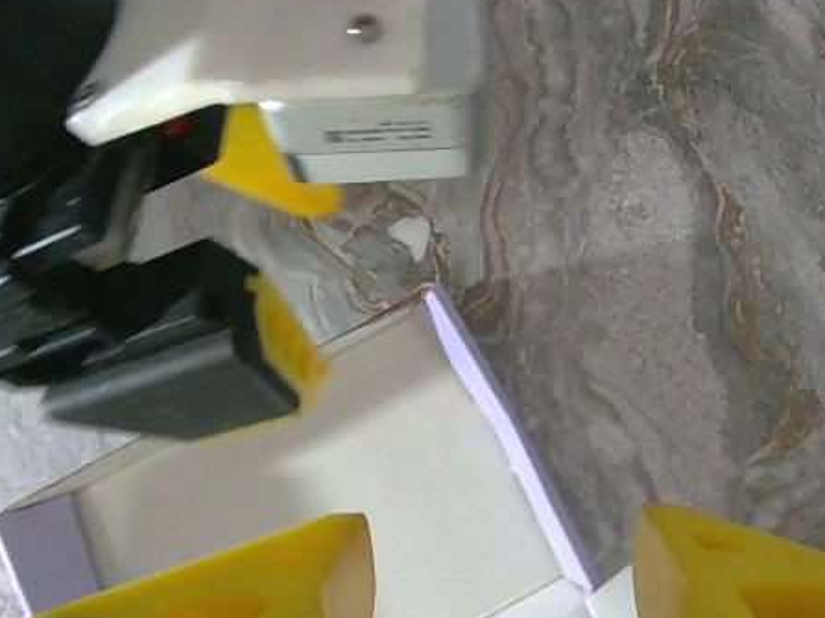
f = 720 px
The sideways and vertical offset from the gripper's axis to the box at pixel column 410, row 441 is 0.04m to the left and 0.14m down.
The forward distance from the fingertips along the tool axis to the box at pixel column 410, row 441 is 0.20m.
